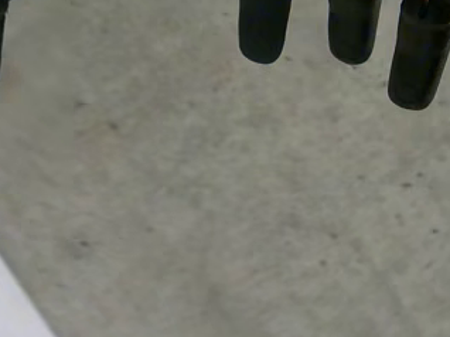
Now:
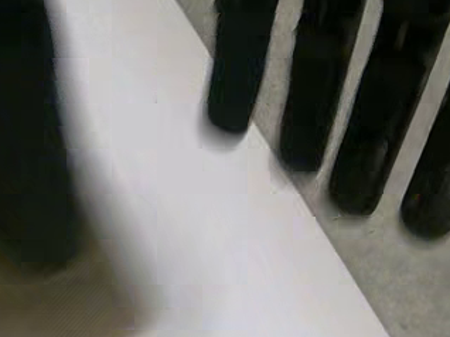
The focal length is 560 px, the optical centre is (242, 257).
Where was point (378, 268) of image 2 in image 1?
out of view
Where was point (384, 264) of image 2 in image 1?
out of view
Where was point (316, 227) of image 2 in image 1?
out of view
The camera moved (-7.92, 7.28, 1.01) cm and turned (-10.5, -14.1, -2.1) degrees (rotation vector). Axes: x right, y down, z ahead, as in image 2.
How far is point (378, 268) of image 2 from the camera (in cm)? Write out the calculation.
Same point in image 1: out of view, so can't triangulate
Depth ≈ 58.1 cm
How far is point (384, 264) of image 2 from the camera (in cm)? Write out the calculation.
Same point in image 1: out of view, so can't triangulate
Depth ≈ 57.9 cm
